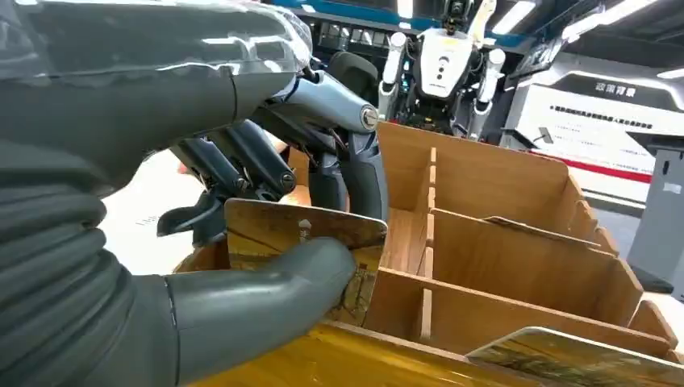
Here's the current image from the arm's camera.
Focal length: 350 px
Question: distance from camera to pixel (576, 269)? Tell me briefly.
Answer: 16.6 cm, roughly.

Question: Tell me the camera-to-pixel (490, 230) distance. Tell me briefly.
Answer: It's 17.1 cm away.

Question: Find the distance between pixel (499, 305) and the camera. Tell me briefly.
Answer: Maybe 13.7 cm.

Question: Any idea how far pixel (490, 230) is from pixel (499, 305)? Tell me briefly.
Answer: They're about 4.4 cm apart.

